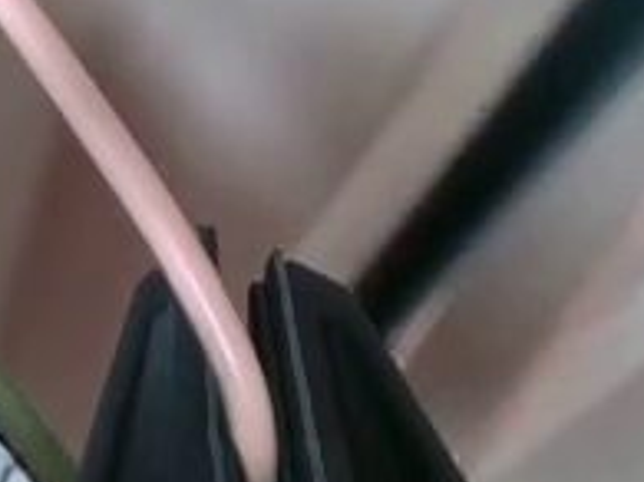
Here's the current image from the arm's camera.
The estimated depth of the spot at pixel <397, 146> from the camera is 0.486m.
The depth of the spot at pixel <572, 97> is 0.210m.
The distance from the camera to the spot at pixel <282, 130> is 0.495m.
